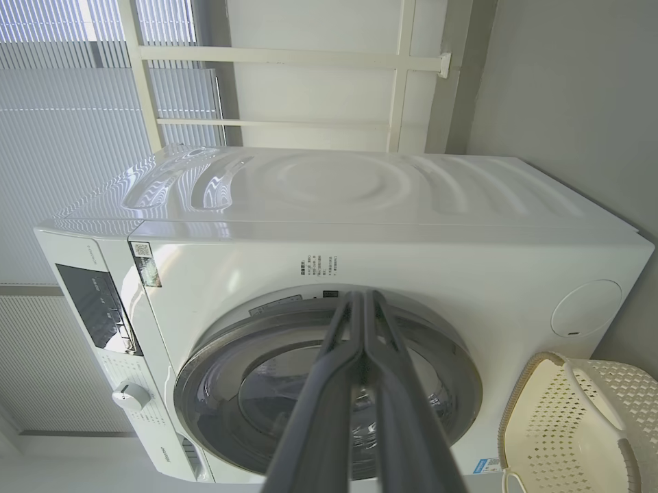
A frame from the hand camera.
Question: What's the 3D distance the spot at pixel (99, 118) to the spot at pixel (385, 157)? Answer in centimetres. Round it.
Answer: 109 cm

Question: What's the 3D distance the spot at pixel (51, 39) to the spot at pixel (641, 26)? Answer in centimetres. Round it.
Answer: 151 cm

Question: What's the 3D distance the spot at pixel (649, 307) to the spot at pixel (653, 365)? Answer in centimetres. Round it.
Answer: 8 cm

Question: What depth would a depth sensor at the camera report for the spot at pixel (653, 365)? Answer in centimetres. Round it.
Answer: 42 cm

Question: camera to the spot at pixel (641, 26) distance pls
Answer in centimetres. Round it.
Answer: 43 cm

